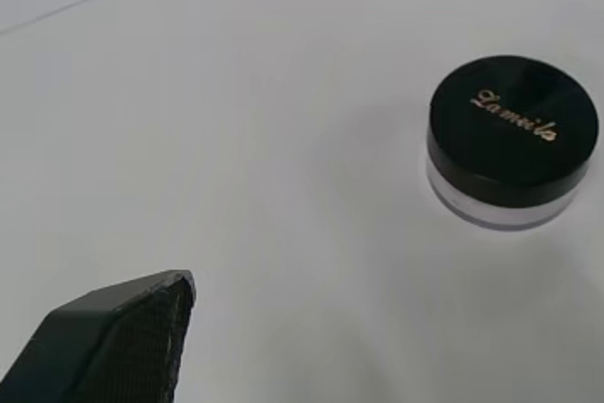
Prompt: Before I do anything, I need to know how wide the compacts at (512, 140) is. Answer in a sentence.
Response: The estimated width of the compacts at (512, 140) is 5.0 centimeters.

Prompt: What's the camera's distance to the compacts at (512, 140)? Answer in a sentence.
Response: In this image, the depth of the compacts at (512, 140) is roughly 20.2 centimeters.

